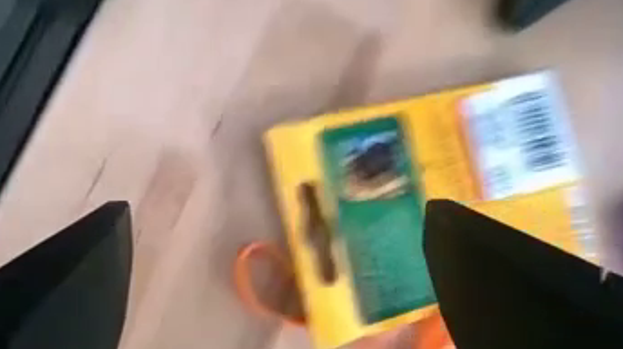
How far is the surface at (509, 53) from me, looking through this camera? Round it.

23 centimetres

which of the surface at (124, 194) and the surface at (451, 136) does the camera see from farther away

The surface at (451, 136)

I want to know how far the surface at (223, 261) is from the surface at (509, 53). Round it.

14 centimetres

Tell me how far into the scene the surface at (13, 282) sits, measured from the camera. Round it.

7 centimetres

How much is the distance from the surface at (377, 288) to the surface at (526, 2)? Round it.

12 centimetres

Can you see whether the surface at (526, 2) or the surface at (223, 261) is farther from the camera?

The surface at (526, 2)

